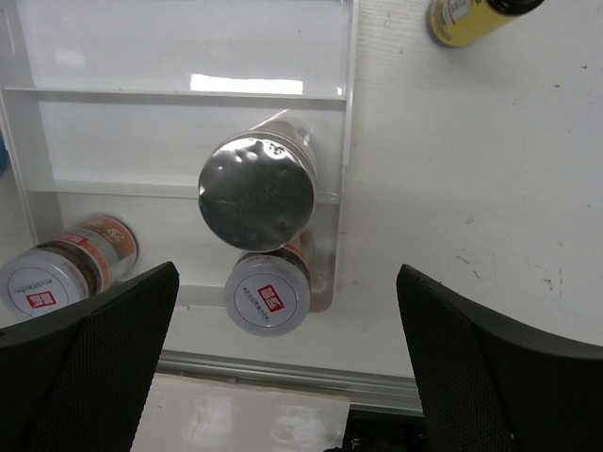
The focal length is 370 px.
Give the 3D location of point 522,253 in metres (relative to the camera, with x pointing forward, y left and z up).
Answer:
(0.337, -0.203, -0.020)

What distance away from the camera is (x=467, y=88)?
293mm

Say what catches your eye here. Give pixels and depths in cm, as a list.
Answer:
- tray (170, 46): 29.1 cm

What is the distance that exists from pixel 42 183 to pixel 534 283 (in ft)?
1.505

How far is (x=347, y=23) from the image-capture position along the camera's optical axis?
0.279 metres

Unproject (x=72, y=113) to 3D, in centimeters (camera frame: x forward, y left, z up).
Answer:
(31.3, 19.7, 10.1)

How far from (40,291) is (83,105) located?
15.7 centimetres

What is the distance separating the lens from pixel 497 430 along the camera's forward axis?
0.074 meters

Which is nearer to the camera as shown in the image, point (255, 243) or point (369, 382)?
point (255, 243)

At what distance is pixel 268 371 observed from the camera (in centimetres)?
40.4

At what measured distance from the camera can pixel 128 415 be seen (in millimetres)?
110

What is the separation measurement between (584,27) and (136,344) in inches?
14.22

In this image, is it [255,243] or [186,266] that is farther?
[186,266]

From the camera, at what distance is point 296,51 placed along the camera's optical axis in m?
0.288

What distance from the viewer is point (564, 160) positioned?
30.7 cm

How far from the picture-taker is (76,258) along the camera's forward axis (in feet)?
0.908

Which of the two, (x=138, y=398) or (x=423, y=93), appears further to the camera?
(x=423, y=93)

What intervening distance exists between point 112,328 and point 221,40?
257mm
